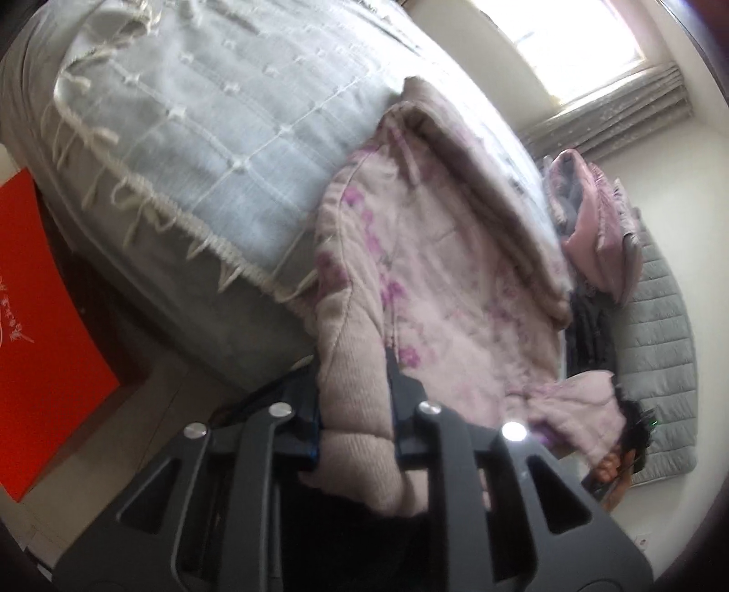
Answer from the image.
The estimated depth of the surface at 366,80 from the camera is 35.5 cm.
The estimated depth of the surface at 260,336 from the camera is 19.1 cm.
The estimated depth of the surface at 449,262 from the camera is 28.7 cm.
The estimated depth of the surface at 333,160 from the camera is 25.1 cm.
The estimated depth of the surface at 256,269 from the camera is 18.7 cm.
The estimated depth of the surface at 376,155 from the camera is 25.4 cm.
